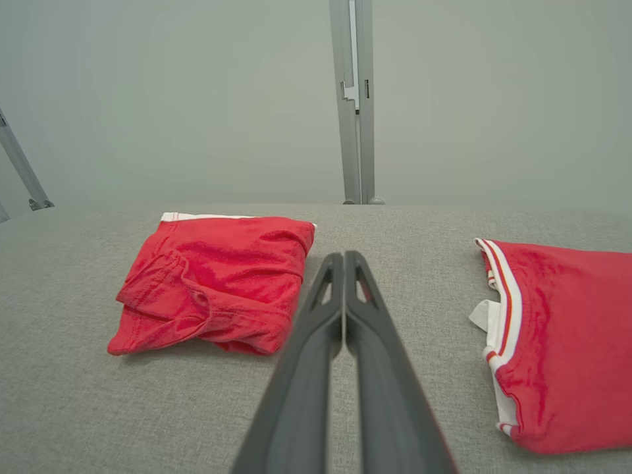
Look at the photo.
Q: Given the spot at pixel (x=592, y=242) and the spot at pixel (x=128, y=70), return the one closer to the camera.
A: the spot at pixel (x=592, y=242)
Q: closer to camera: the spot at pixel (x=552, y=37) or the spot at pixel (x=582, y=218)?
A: the spot at pixel (x=582, y=218)
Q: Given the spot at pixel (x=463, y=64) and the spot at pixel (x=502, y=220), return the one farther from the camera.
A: the spot at pixel (x=463, y=64)
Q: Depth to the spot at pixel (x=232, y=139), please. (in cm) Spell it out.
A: eighty centimetres
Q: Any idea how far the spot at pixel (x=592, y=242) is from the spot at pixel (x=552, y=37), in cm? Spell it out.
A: forty-one centimetres
